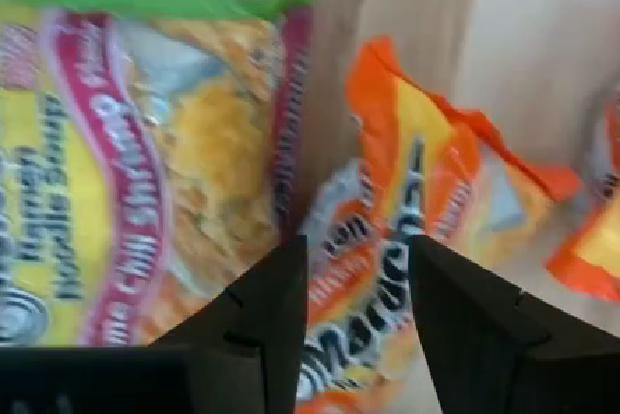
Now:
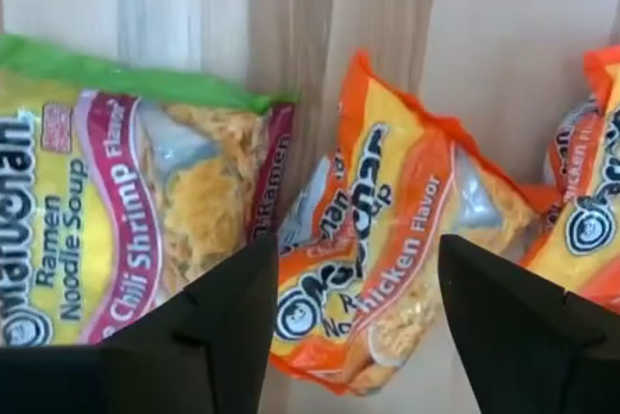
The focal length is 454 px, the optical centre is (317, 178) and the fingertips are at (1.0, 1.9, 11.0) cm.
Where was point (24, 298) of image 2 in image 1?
[6, 278]
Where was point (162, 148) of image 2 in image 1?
[156, 71]
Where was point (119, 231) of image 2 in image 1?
[112, 180]
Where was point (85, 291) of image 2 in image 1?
[82, 262]
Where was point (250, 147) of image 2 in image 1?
[264, 61]
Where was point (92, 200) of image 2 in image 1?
[74, 145]
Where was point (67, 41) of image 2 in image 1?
out of view
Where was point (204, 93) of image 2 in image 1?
[198, 3]
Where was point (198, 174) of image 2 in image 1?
[204, 99]
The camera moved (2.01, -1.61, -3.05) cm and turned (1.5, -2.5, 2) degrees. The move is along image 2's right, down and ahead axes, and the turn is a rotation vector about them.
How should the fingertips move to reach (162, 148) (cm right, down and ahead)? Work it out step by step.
In image 1: (156, 71)
Lens distortion: small
Without the rotation = (156, 71) rotated by (-1.5, 2.5, -2) degrees = (175, 90)
Shift in y = 90 - 148 = -58 px
Pixels from centre = 90 - 178 = -88 px
Depth = (focal length × move down - pixels from centre × move ahead) / shift = (454 × (-1.61) - (-88) × (-3.05)) / (-58) = (-730.94 - 268.4) / (-58) = -999.34 / (-58) = 17.2 cm
Right of the camera = (x - centre x) × depth / focal length = (162 - 317) × 17.2 / 454 = -5.9 cm
Down from the camera = (y - centre y) × depth / focal length = (148 - 178) × 17.2 / 454 = -1.1 cm
Offset = (right, down, depth) - fingertips = (-5.9, -1.1, 17.2) - (1.0, 1.9, 11.0) = (-6.9, -3.0, 6.2) cm
If I closed now, would that point be between the fingertips? no
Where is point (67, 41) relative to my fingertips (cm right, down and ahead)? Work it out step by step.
In image 1: out of view, so can't triangulate
Depth ≈ 18.3 cm
Right of the camera = (x - centre x) × depth / focal length = (67 - 317) × 18.3 / 454 = -10.1 cm
Down from the camera = (y - centre y) × depth / focal length = (41 - 178) × 18.3 / 454 = -5.5 cm
Offset = (right, down, depth) - fingertips = (-10.1, -5.5, 18.3) - (1.0, 1.9, 11.0) = (-11.1, -7.4, 7.3) cm
If I closed now, would that point be between the fingertips? no
